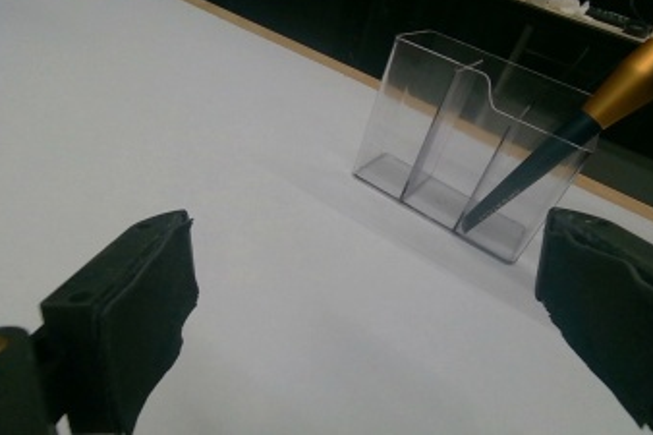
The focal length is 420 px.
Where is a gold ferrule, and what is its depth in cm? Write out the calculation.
Position in the image: (650, 70)
Endpoints: (618, 67), (649, 102)
Size in pixels = √((649 - 618)² + (102 - 67)²) = 47 px
Real size ≈ 2.4 cm
Depth = focal length · real size / size in pixels = 420 · 2.4 / 47 = 21.4 cm
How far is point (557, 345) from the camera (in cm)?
22.2
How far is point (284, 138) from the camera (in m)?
0.331
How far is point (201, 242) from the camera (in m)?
0.217
